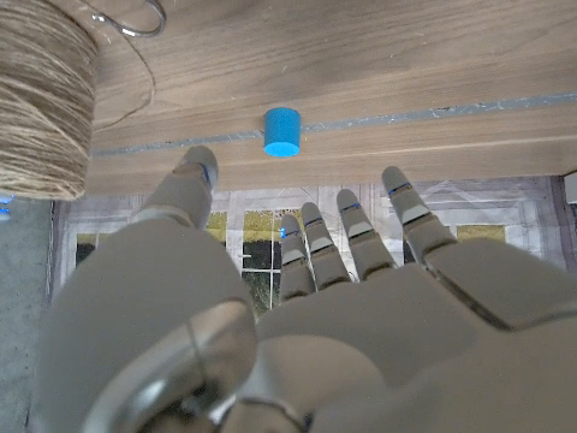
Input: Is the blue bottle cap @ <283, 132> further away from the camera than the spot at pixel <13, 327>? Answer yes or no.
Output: no
